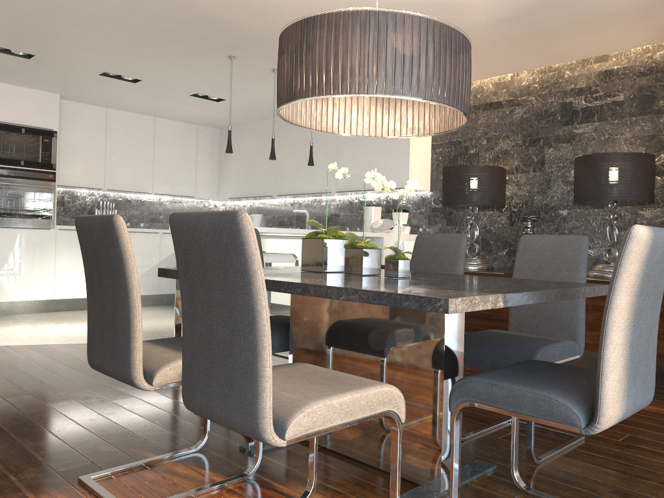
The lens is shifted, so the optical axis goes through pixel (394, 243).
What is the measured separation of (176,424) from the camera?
108 inches

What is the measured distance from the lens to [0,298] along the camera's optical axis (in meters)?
6.13

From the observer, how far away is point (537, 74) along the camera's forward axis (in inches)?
208

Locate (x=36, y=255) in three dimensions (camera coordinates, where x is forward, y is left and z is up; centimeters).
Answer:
(638, 401, -14)

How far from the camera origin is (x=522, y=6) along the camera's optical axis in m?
3.80

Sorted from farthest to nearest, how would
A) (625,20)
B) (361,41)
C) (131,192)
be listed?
1. (131,192)
2. (625,20)
3. (361,41)

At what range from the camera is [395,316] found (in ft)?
7.18

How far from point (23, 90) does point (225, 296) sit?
633cm

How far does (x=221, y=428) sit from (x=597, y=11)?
3.47 m

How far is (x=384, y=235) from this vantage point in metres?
5.60

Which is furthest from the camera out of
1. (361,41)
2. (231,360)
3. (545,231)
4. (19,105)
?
(19,105)

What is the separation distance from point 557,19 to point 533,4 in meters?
0.32

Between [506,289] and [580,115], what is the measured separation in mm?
3659

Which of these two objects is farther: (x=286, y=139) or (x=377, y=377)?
(x=286, y=139)

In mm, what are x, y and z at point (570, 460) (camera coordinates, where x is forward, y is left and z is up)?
(2421, -747, -920)

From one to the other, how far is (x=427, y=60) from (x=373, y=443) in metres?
1.48

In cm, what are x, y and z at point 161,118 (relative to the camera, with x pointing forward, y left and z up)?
(767, 313, 167)

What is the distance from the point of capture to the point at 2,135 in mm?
6128

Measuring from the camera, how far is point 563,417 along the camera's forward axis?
1567 millimetres

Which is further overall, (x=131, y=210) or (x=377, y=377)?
(x=131, y=210)

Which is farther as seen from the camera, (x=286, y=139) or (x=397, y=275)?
(x=286, y=139)

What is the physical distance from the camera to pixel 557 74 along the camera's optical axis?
5160 mm

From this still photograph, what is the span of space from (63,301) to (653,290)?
6.79 meters
